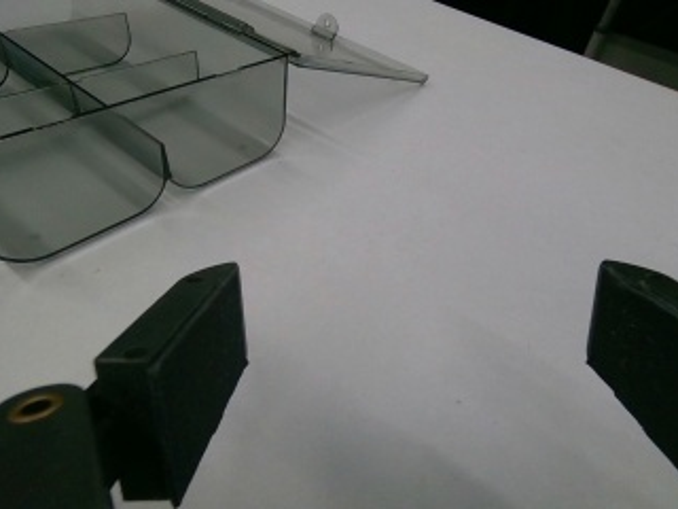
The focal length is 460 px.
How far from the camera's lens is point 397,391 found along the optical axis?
133mm

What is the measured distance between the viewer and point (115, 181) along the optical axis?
161 mm

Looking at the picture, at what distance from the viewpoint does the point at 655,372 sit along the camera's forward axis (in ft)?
0.239

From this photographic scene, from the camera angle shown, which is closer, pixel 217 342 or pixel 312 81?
pixel 217 342

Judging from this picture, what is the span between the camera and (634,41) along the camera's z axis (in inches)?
55.47

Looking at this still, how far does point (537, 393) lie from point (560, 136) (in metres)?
0.178

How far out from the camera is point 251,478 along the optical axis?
0.113 m

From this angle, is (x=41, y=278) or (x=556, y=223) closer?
(x=41, y=278)

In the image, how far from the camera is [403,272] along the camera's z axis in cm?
16.8

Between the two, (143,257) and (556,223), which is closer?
(143,257)

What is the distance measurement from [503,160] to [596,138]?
76mm

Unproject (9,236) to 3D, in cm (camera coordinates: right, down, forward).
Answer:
(-9.8, -0.5, 14.4)

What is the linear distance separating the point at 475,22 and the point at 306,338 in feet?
1.203

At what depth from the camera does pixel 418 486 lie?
0.374 feet

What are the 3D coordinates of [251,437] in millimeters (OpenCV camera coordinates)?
(-22, 47, 120)

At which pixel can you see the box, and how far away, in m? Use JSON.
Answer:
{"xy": [87, 117], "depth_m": 0.141}

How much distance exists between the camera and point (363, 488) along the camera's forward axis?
113 mm

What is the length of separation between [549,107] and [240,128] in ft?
0.673
